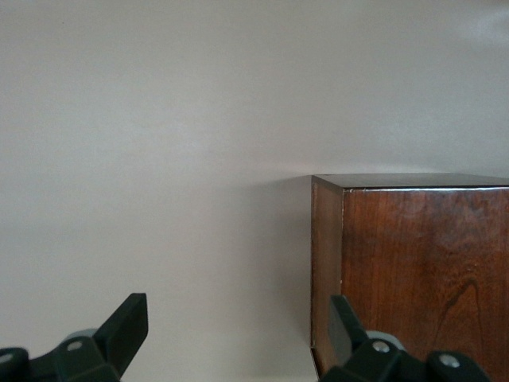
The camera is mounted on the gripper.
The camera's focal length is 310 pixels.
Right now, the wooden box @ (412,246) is 28.1 centimeters from the gripper tips.
